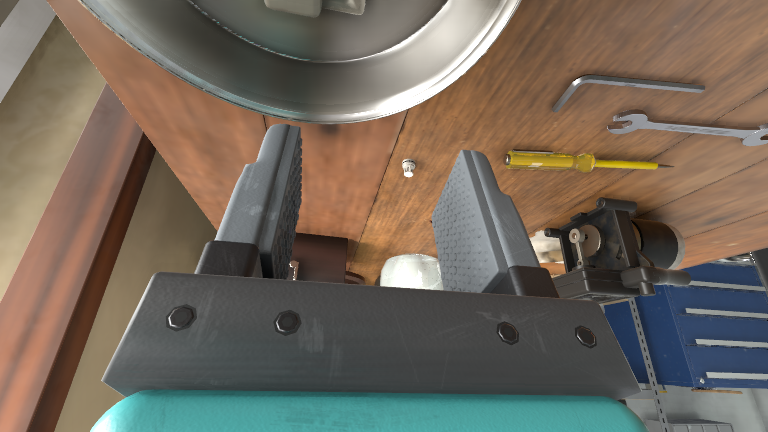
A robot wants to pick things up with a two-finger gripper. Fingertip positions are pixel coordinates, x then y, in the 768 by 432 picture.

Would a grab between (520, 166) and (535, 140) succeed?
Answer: Yes

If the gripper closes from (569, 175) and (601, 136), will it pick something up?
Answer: Yes

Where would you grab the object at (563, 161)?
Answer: [[548, 176], [585, 134]]

